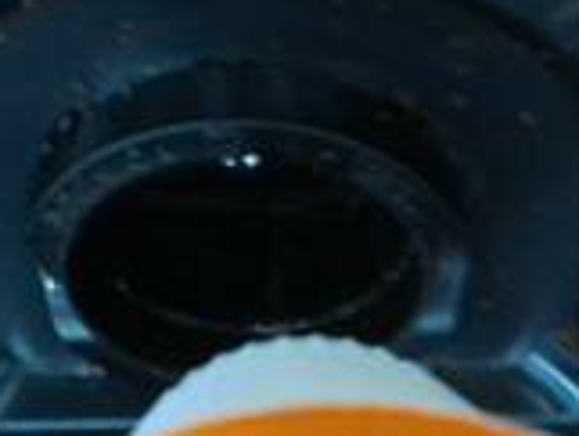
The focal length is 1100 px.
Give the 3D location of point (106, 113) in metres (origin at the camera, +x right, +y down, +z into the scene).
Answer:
(-0.022, -0.012, 0.131)

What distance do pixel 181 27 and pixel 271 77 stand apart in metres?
0.012

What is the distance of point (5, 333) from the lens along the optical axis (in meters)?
0.168

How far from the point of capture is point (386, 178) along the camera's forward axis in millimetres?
131

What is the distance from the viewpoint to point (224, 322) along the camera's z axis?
0.552ft

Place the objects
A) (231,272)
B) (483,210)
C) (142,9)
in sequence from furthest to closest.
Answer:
1. (231,272)
2. (483,210)
3. (142,9)

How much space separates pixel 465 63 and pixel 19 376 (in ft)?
0.290

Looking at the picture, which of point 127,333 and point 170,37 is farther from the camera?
point 127,333

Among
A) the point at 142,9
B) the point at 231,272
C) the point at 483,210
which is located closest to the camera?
the point at 142,9

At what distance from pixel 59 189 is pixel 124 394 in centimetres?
5.2

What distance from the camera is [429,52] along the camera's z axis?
127mm

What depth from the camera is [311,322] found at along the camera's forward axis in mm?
166

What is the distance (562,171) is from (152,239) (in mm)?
62

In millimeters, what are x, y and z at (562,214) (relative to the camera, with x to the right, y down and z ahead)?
(35, 0, 146)

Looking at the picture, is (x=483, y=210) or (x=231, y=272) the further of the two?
(x=231, y=272)

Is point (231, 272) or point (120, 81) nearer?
point (120, 81)

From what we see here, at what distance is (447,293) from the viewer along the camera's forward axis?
0.494 ft

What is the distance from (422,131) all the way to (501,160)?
1.2cm

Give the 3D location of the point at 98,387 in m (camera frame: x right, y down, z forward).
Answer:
(-0.031, 0.027, 0.174)

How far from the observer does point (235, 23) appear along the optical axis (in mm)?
124

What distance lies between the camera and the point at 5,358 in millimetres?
172

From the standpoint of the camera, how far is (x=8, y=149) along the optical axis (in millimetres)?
138

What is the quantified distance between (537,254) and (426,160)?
0.093 ft
